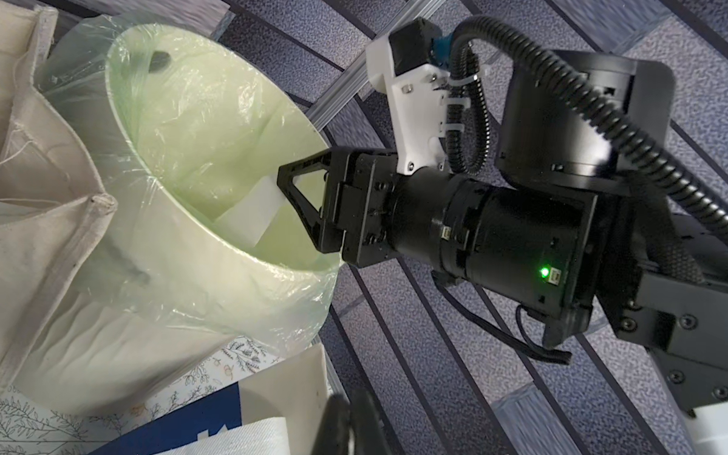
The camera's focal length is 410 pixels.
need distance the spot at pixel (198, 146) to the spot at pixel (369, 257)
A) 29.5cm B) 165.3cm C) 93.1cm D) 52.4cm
A)
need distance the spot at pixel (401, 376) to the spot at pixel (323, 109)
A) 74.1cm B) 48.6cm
B)
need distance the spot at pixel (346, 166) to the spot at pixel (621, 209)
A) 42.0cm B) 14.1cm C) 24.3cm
B)
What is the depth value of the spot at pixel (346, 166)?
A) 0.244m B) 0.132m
A)
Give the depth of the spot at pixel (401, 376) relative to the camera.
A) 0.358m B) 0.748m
B)
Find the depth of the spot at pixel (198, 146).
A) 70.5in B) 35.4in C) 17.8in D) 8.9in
C)
